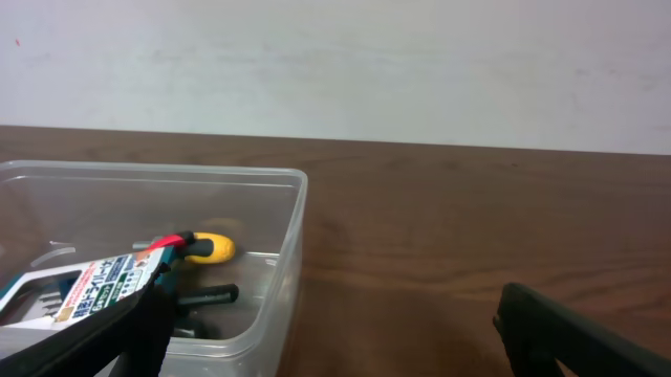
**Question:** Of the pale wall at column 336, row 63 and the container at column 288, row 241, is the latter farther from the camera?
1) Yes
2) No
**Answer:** 2

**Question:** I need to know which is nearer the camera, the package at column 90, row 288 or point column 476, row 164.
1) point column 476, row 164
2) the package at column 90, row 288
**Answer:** 2

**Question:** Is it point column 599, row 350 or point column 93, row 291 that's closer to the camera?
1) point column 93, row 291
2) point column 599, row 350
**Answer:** 2

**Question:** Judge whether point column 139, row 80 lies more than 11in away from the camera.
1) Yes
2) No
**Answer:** 1

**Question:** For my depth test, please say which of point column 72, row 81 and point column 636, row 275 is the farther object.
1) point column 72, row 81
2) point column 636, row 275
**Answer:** 1

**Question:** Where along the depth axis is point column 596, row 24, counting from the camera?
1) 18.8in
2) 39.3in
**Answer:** 1

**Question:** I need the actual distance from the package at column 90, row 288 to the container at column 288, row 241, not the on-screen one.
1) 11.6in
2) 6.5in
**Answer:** 2

